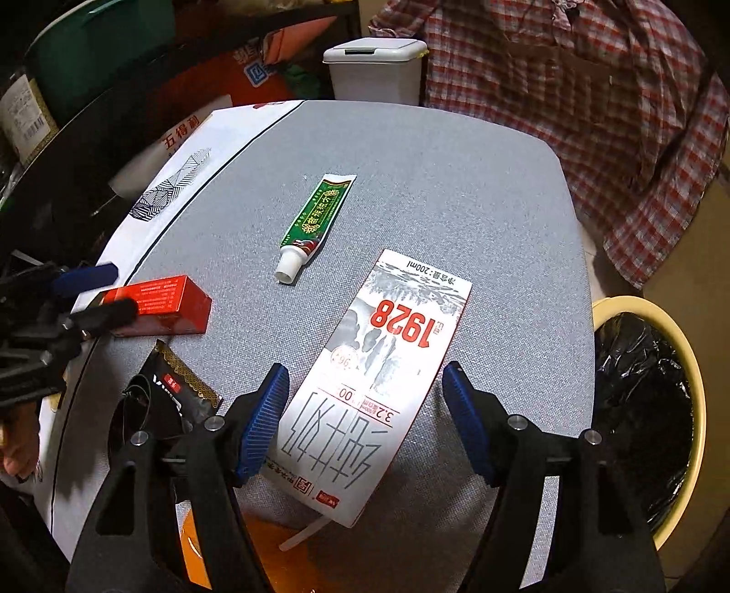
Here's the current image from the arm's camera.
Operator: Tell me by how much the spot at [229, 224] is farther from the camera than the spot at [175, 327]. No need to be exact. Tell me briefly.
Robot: About 0.06 m further away.
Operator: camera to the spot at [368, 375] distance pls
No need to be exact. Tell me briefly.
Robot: It's roughly 0.11 m from the lens.
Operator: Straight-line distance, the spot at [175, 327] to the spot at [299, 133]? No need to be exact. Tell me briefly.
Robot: Roughly 0.25 m in a straight line.
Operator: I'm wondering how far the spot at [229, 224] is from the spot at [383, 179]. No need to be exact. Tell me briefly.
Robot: About 0.13 m.
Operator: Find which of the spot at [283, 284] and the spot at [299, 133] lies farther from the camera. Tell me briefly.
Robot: The spot at [299, 133], it's more distant.
